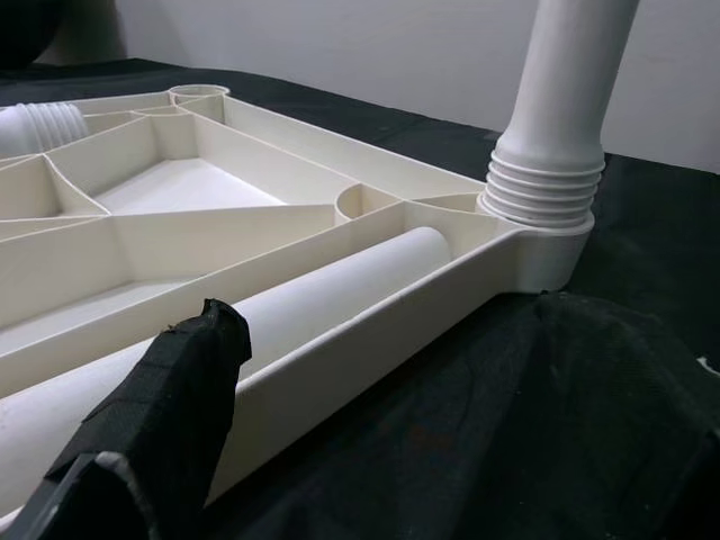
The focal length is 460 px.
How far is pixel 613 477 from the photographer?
7.3cm

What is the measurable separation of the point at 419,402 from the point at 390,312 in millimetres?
36

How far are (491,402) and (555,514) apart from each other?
0.041m

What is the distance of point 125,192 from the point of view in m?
0.300

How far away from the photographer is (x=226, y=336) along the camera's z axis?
0.293 ft

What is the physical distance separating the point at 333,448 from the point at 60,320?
129 millimetres

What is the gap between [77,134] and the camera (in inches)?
11.62

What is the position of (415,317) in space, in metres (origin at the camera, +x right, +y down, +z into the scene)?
(0.016, 0.017, 0.163)

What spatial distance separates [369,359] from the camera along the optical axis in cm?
15.2

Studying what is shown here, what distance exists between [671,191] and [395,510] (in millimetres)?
363

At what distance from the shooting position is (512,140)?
0.661 feet

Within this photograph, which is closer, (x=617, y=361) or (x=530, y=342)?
(x=617, y=361)

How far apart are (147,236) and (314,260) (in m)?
0.078

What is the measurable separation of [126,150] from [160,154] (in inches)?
1.18

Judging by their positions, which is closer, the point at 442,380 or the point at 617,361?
the point at 617,361

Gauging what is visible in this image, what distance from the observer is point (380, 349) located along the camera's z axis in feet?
0.507

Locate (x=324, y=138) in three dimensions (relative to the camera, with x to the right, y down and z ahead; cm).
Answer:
(-3.0, -8.7, 30.8)

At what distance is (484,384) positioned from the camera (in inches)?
6.62

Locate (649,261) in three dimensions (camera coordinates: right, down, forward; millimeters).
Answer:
(157, -4, 260)

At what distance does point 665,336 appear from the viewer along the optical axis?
7.2 cm

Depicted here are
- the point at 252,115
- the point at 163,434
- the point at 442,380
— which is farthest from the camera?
the point at 252,115

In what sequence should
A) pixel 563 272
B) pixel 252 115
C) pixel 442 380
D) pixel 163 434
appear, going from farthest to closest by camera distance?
pixel 252 115 > pixel 563 272 > pixel 442 380 > pixel 163 434

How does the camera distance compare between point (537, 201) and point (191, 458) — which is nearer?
point (191, 458)
